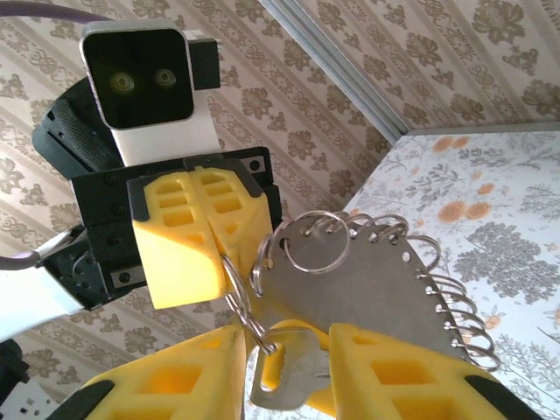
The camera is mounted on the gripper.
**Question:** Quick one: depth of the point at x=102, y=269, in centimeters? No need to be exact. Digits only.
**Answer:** 17

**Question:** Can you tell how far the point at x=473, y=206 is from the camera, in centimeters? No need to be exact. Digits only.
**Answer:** 48

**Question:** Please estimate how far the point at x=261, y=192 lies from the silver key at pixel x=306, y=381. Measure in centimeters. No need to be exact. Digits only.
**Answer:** 7

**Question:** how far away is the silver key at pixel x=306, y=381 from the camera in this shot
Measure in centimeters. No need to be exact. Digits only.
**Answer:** 12

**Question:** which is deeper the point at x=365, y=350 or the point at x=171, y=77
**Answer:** point at x=171, y=77

